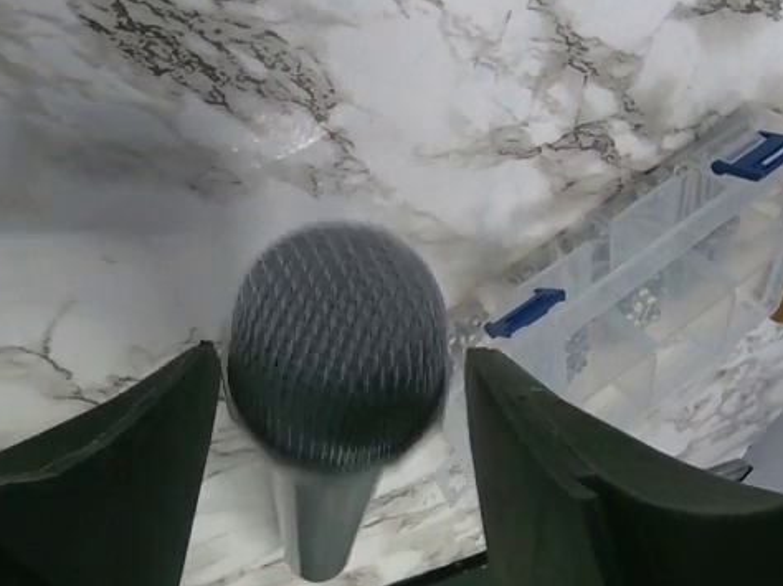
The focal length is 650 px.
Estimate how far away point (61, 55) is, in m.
0.134
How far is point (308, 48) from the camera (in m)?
0.163
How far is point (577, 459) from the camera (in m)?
0.083
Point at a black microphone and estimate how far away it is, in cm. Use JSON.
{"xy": [339, 363], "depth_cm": 13.0}
